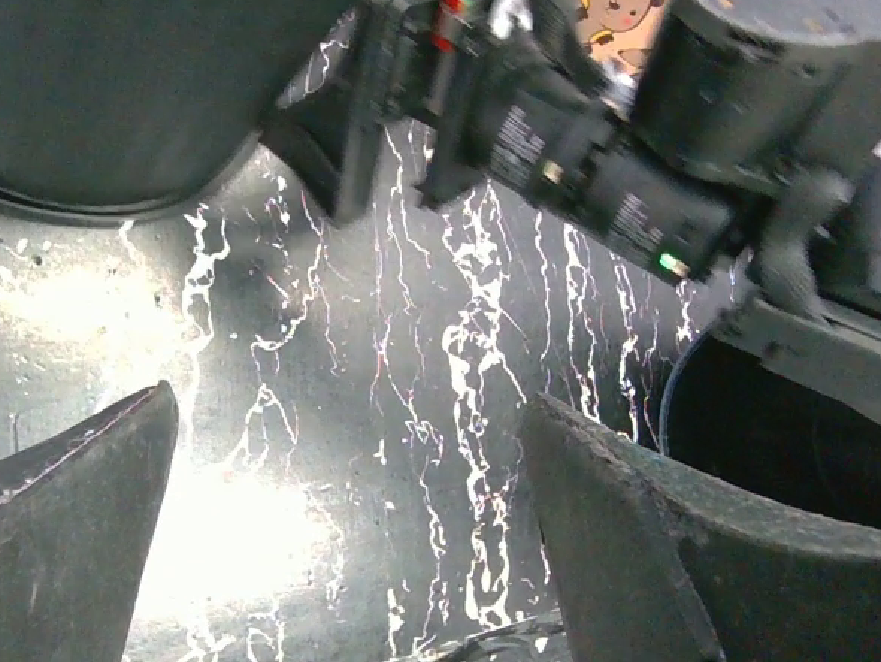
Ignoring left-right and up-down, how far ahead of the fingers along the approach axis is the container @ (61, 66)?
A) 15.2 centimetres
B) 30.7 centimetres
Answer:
A
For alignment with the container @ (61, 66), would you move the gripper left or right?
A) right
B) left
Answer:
B
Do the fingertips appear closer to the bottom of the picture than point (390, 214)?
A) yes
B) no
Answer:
A
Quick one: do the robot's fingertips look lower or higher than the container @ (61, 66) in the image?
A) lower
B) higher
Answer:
A
